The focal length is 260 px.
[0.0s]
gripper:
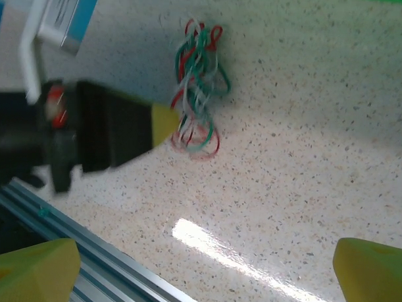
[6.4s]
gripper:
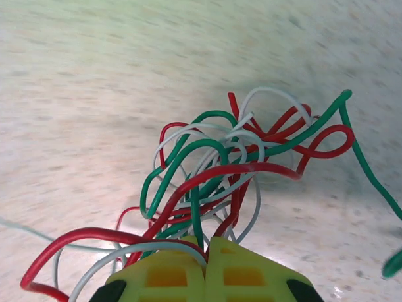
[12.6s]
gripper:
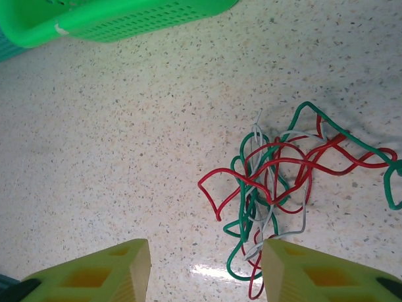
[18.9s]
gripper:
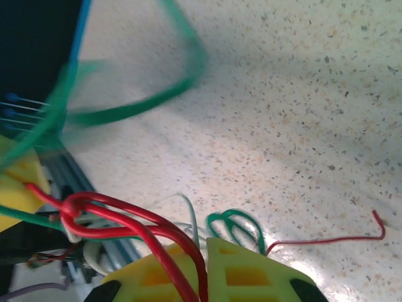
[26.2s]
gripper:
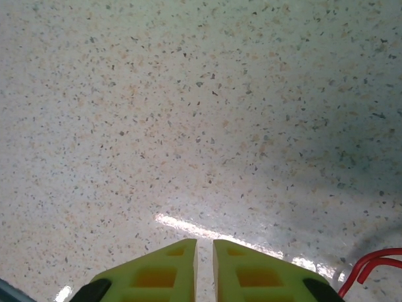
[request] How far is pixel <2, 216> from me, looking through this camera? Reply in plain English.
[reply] It's 271 mm away.
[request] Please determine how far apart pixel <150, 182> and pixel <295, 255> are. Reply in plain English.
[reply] Approximately 105 mm.
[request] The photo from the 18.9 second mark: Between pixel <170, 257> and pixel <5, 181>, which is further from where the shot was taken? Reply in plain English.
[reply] Probably pixel <5, 181>.
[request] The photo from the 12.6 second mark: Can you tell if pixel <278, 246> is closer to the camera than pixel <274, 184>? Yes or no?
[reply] Yes.
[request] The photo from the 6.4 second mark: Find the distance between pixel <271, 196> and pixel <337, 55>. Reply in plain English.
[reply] I'd say 85 mm.
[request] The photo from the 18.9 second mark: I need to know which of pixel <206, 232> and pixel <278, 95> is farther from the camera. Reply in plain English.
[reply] Pixel <206, 232>, it's more distant.
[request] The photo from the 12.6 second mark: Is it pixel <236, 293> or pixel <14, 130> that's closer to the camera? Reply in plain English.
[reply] Pixel <236, 293> is nearer.
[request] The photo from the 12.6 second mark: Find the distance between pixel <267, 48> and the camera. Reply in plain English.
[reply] Roughly 213 mm.
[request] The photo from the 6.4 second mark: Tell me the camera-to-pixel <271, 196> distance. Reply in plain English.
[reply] Pixel <271, 196> sits about 149 mm away.
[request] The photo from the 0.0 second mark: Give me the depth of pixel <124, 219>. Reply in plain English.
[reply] Somewhere near 318 mm.
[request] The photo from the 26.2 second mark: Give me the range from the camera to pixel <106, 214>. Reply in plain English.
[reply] Maybe 205 mm.
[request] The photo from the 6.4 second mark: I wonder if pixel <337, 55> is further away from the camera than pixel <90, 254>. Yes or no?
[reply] No.
